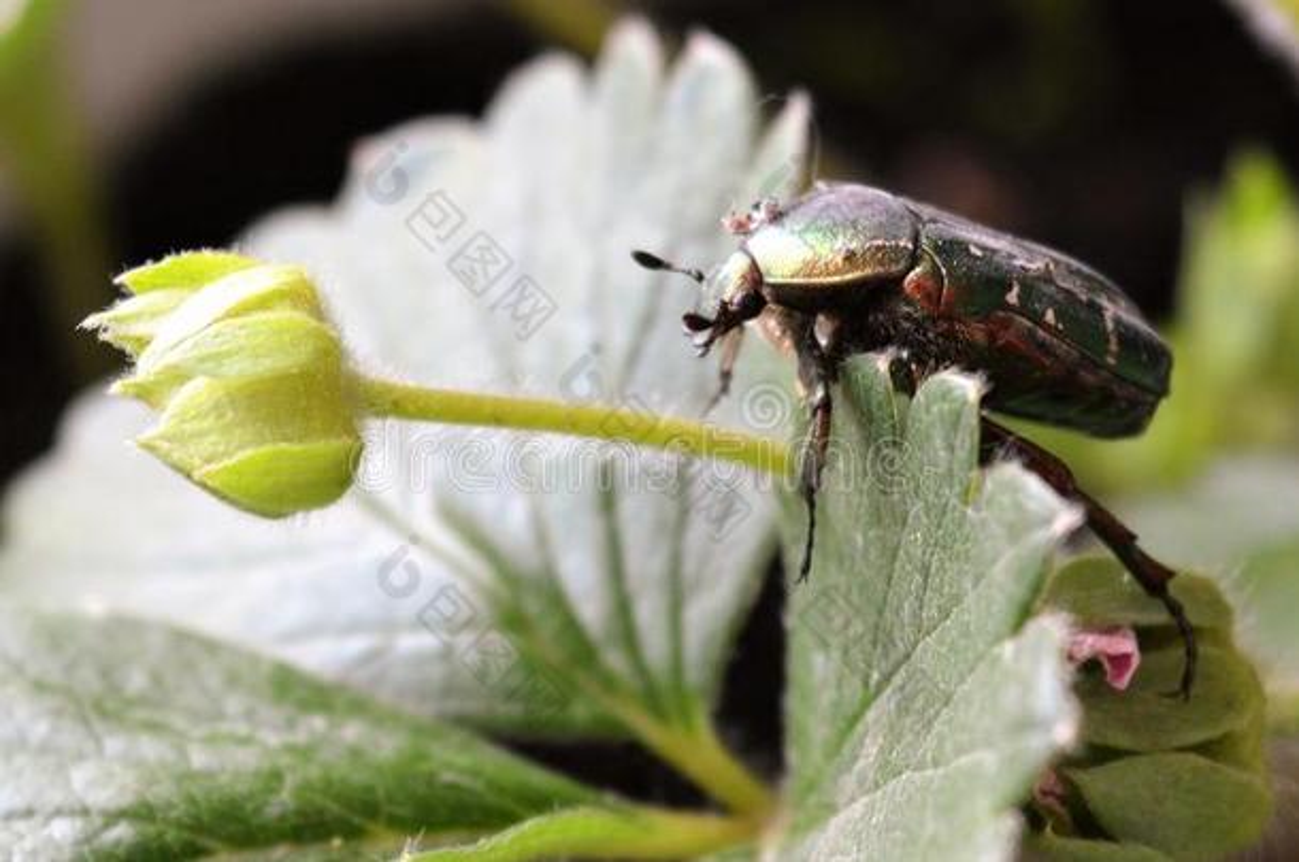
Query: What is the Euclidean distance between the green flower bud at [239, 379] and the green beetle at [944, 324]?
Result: ~1.0 inches.
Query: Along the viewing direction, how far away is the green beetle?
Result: ~3.8 inches.
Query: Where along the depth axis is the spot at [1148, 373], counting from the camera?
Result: ~4.0 inches.
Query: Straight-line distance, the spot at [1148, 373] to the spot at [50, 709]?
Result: ~1.7 inches.
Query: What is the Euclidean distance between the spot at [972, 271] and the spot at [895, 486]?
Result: ~0.4 inches.
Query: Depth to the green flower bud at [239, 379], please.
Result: ~3.5 inches.
